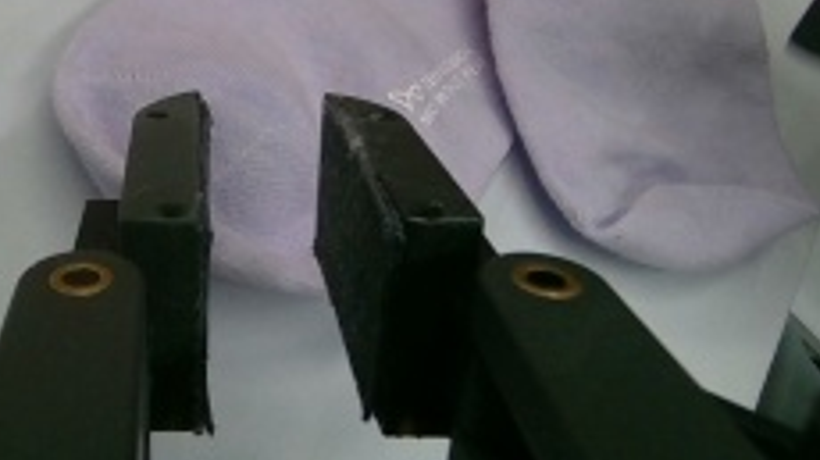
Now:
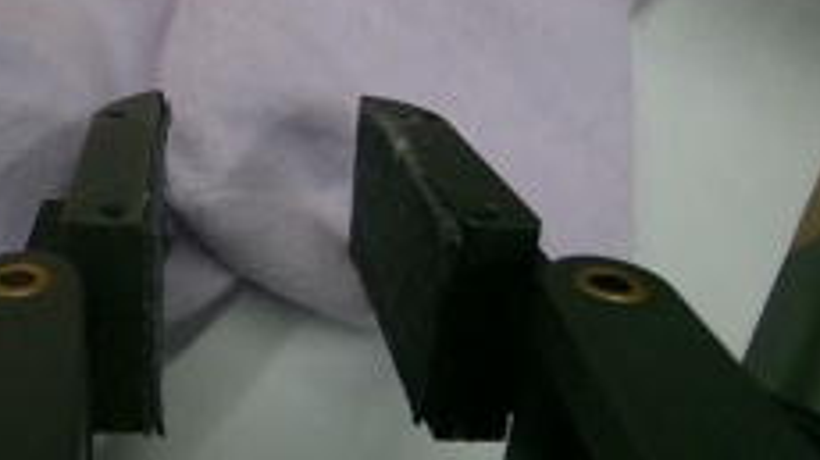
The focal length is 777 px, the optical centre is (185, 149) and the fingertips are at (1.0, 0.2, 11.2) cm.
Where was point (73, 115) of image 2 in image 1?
[305, 149]
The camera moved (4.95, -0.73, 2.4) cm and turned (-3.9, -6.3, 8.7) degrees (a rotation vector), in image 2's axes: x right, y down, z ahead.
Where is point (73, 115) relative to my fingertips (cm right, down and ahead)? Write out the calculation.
Match in image 1: (305, 149)
Lens distortion: small
Corrected for the turn = (305, 149) rotated by (3.9, 6.3, -8.7) degrees = (389, 70)
Disparity in x = 389 - 73 = 316 px
Pixels from centre = 389 - 185 = 204 px
Depth = (focal length * move right - pixels from centre * move ahead) / disparity = (777 * 4.95 - 204 * 2.4) / 316 = (3846.15 - 489.6) / 316 = 3356.55 / 316 = 10.6 cm
Right of the camera = (x - centre x) * depth / focal length = (73 - 185) * 10.6 / 777 = -1.5 cm
Down from the camera = (y - centre y) * depth / focal length = (115 - 149) * 10.6 / 777 = -0.5 cm
Offset = (right, down, depth) - fingertips = (-1.5, -0.5, 10.6) - (1.0, 0.2, 11.2) = (-2.5, -0.7, -0.6) cm
Would the fingertips close on that exact spot? maybe
